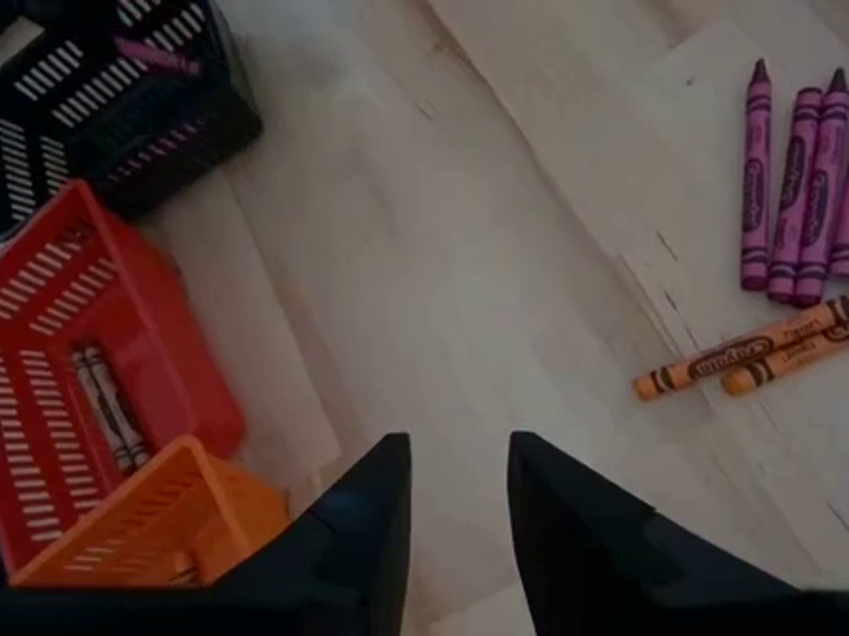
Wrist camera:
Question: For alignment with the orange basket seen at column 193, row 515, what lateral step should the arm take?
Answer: Left by 102 mm

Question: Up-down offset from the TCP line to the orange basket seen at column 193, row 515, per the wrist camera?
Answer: Down by 110 mm

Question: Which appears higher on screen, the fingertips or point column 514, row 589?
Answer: The fingertips

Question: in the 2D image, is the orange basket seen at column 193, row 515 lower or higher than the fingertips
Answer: Lower

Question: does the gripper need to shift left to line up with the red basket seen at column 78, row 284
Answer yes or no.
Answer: Yes

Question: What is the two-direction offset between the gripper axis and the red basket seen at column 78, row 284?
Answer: Left by 185 mm, down by 31 mm

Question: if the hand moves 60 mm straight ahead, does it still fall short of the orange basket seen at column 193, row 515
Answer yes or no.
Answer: Yes

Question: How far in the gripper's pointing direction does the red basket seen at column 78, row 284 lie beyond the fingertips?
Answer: 229 mm

